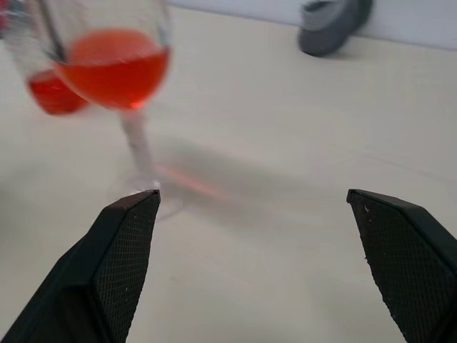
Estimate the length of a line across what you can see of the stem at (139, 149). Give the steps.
Physical size ≈ 1.4 cm
Edge pixels: (131, 152), (148, 148)
Size in pixels = √((148 − 131)² + (152 − 148)²) = 17 px
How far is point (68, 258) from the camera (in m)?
0.062
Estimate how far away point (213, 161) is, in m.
0.262
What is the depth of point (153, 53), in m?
0.157
